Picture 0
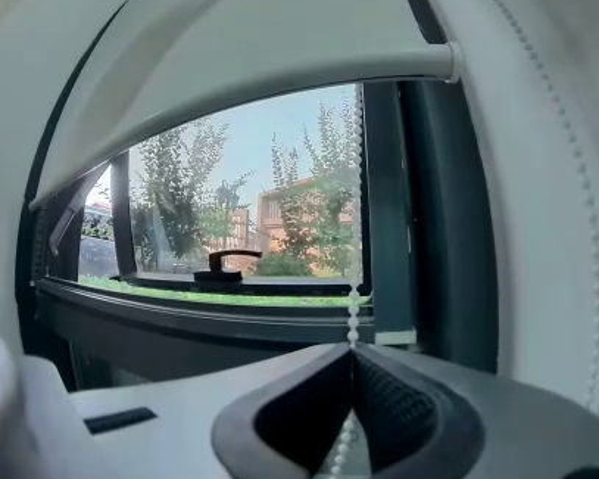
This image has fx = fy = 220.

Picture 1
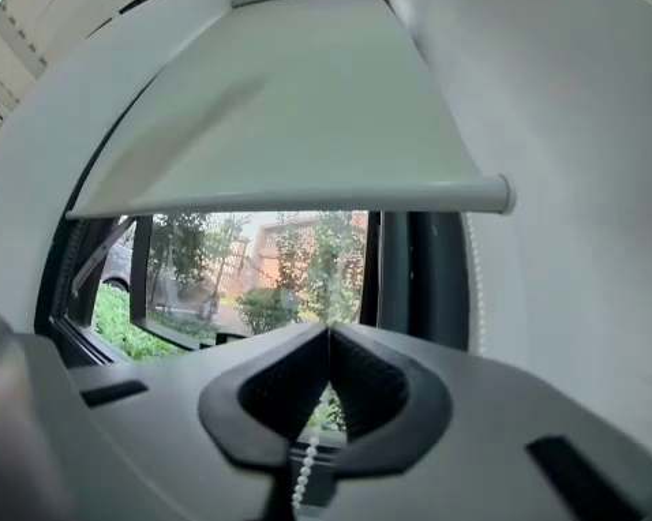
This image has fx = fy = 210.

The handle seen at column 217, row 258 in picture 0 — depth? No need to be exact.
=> About 492mm.
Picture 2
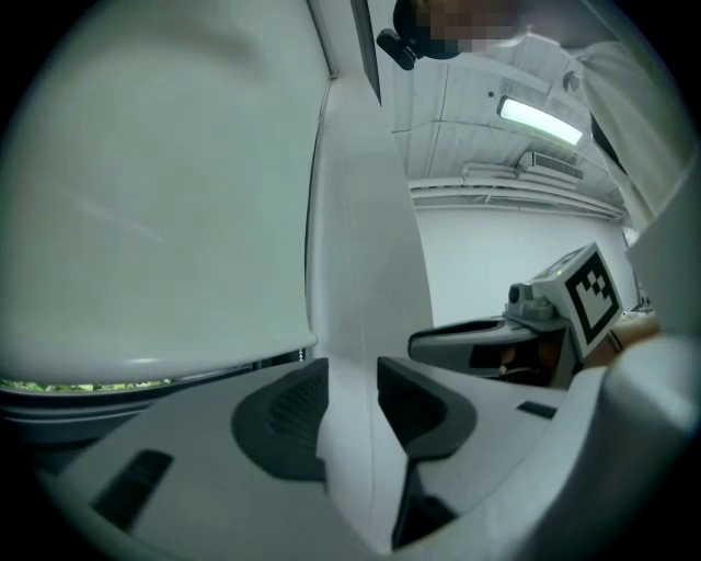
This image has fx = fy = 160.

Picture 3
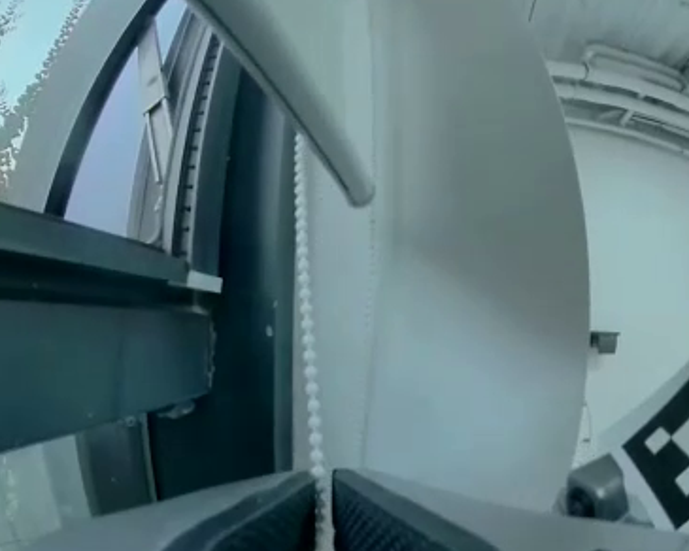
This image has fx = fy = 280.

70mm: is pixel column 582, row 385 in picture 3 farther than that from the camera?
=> yes
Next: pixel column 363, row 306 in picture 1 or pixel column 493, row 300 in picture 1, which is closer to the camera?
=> Pixel column 493, row 300 in picture 1, I think.
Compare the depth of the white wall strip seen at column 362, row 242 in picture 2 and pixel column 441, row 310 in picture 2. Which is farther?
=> Pixel column 441, row 310 in picture 2 lies farther out.
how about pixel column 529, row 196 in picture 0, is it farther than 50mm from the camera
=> yes
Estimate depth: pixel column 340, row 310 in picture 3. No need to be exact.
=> Depth: 221mm.
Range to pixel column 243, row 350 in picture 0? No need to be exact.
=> 202mm or so.
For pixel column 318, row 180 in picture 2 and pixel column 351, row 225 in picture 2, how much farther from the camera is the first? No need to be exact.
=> by 51mm
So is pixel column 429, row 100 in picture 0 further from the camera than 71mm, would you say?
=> yes
